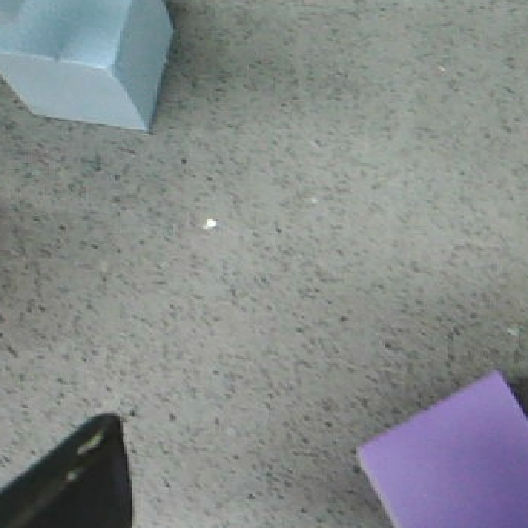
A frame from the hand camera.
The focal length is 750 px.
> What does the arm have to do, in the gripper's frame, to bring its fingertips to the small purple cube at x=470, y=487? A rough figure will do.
4 cm right, then 10 cm down, then 13 cm forward
